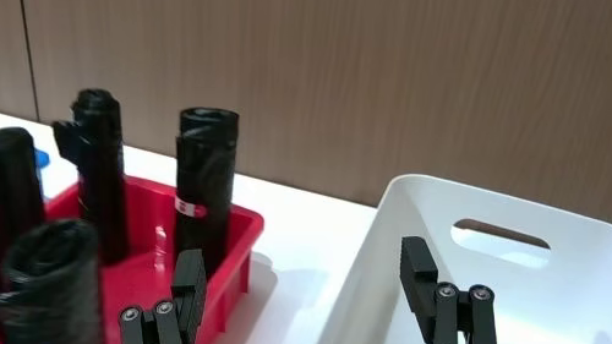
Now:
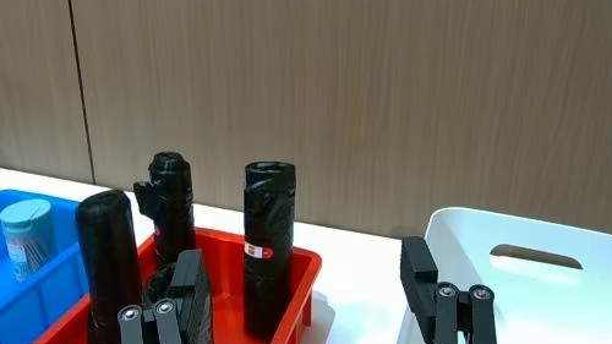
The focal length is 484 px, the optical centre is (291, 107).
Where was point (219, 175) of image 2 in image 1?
[171, 121]
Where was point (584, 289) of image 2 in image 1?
[550, 271]
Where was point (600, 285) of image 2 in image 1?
[568, 270]
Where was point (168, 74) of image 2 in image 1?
[118, 3]
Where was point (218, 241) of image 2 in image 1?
[152, 193]
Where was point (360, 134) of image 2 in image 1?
[326, 85]
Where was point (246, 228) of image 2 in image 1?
[178, 181]
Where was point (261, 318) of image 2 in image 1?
hidden
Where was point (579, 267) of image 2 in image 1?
[547, 247]
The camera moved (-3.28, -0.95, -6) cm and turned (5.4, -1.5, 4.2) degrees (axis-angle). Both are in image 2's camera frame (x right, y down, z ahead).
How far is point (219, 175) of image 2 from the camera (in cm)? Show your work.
Match in image 1: (171, 121)
Lens distortion: small
With the camera's turn undone = (171, 121) rotated by (-5.4, 1.5, -4.2) degrees = (186, 175)
Shift in x = 186 - 219 = -33 px
Pixels from centre = 186 - 291 = -105 px
Depth = (focal length × move right - pixels from centre × move ahead) / shift = (484 × (-3.28) - (-105) × (-6)) / (-33) = (-1587.52 - 630) / (-33) = -2217.52 / (-33) = 67.2 cm
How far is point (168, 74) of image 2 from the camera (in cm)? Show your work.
Match in image 1: (118, 3)
Lens distortion: small
With the camera's turn undone = (118, 3) rotated by (-5.4, 1.5, -4.2) degrees = (129, 63)
Shift in x = 129 - 168 = -39 px
Pixels from centre = 129 - 291 = -162 px
Depth = (focal length × move right - pixels from centre × move ahead) / shift = (484 × (-3.28) - (-162) × (-6)) / (-39) = (-1587.52 - 972) / (-39) = -2559.52 / (-39) = 65.6 cm
